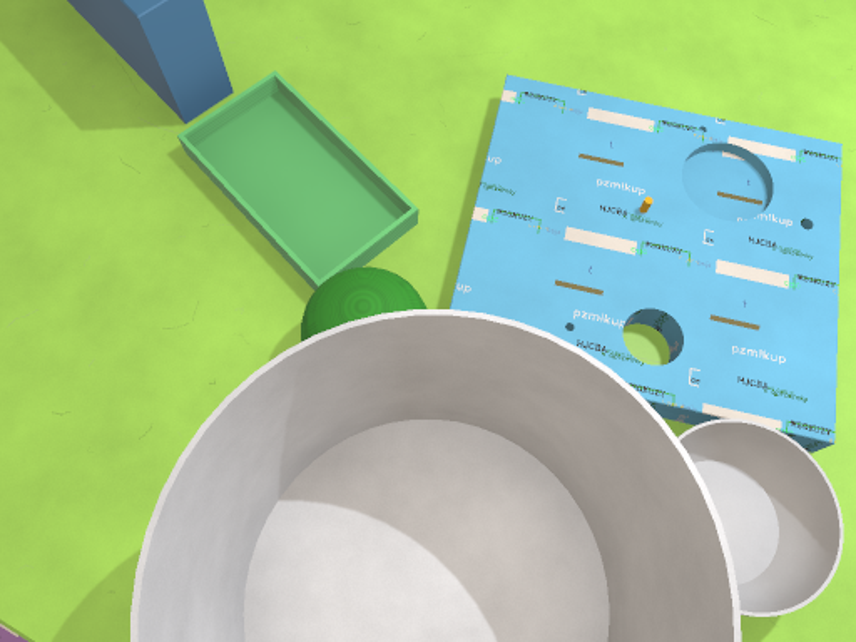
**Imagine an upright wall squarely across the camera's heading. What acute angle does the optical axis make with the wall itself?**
22 degrees

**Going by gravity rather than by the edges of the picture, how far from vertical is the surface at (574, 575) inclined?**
90 degrees

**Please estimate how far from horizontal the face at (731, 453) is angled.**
52 degrees

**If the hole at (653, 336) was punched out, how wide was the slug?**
3.3 cm

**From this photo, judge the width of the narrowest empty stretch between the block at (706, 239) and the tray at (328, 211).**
3.1 cm

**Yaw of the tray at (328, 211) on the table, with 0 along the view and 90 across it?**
46 degrees

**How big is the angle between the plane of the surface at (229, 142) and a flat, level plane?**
0 degrees

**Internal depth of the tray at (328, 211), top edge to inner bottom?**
1.4 cm

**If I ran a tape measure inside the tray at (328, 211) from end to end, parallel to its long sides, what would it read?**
12.7 cm

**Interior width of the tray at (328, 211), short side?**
6.9 cm

